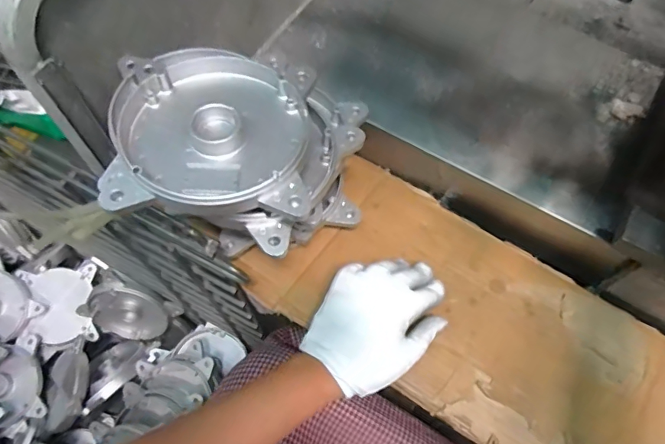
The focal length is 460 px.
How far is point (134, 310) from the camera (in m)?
0.822
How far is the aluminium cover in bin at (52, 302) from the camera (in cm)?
85.4
